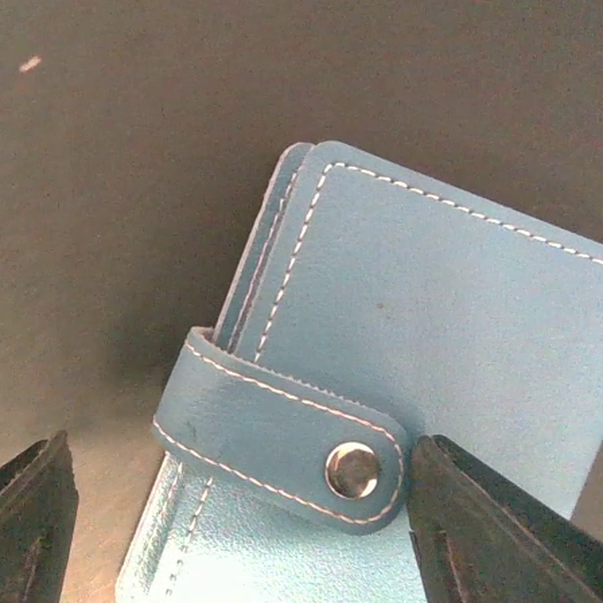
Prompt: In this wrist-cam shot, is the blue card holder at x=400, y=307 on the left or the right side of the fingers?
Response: right

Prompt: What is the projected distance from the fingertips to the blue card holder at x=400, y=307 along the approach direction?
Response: 1.2 cm

